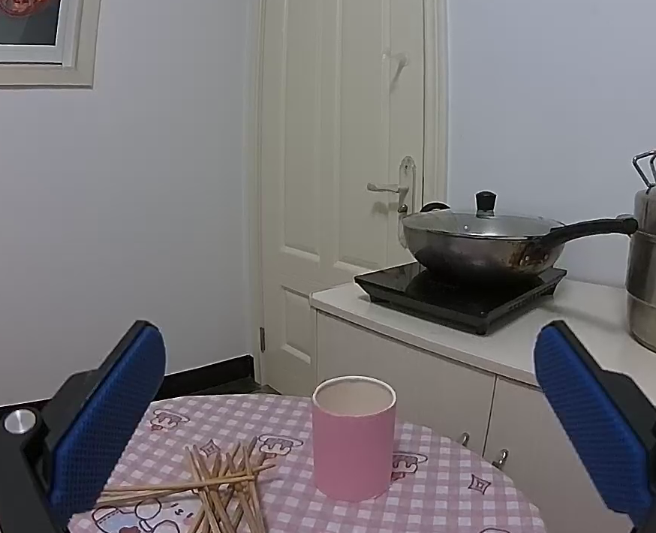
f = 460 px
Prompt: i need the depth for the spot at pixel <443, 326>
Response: 72.5 centimetres.

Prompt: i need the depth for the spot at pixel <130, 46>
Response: 150.0 centimetres.

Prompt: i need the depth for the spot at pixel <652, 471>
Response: 6.5 centimetres.

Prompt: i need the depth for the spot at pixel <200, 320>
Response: 193.5 centimetres.

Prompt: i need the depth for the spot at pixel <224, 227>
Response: 192.3 centimetres.

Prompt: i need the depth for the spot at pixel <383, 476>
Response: 43.5 centimetres.

